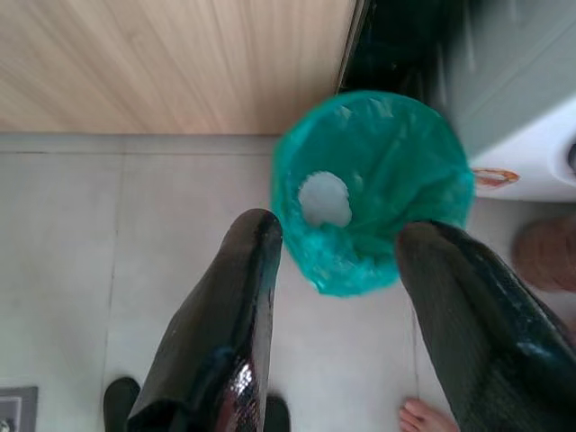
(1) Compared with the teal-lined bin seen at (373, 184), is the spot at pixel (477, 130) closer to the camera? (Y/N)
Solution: Y
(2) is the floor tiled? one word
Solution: yes
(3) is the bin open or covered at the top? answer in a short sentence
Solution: the bin is open at the top.
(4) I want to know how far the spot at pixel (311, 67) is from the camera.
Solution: 52.8 centimeters
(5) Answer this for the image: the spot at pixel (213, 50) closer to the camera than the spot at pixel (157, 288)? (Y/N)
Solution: Y
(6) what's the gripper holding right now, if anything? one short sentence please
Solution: the gripper isn't holding anything.
